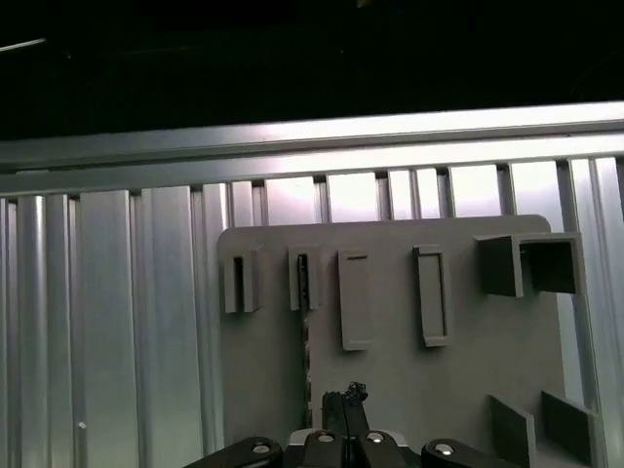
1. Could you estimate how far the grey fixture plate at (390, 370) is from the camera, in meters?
0.233
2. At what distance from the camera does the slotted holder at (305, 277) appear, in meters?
0.215
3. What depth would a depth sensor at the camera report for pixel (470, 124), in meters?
0.247
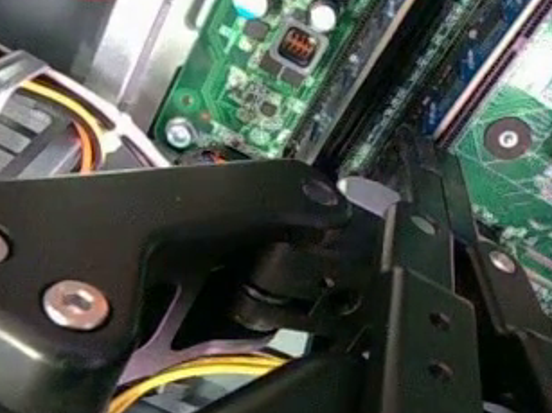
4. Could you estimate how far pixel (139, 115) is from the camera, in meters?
0.198
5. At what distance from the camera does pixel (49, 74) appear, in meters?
0.177
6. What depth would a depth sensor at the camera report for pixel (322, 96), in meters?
0.172
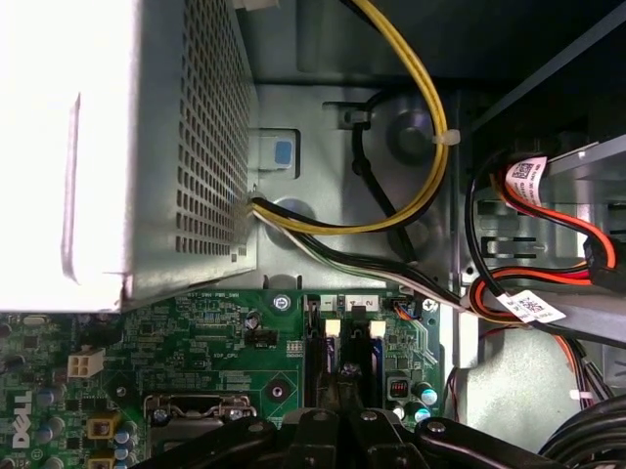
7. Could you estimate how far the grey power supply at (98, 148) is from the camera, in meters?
0.050
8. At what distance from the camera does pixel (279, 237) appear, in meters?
0.202
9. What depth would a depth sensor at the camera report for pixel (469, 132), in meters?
0.201
